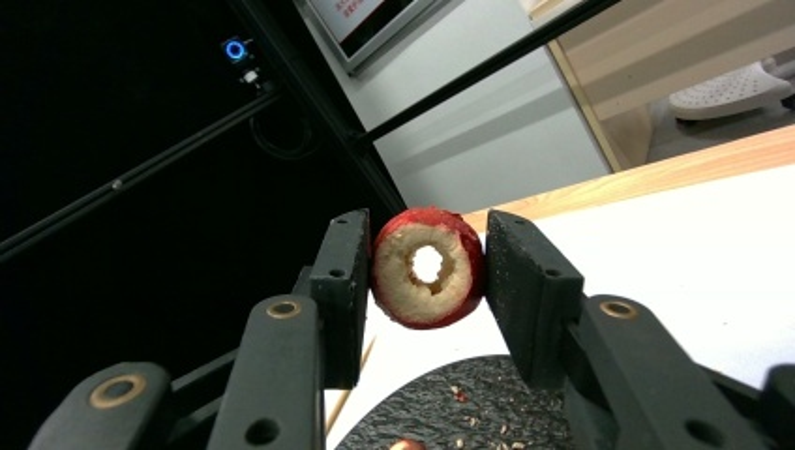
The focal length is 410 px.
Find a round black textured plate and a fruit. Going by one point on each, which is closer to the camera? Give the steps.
Round black textured plate: pixel (503, 417), depth ≈ 22.8 cm
Fruit: pixel (426, 304), depth ≈ 10.3 cm
Depths: 10.3 < 22.8
Closer to the camera: fruit
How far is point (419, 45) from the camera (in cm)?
162.7
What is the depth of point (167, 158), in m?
1.277
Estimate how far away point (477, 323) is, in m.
0.339
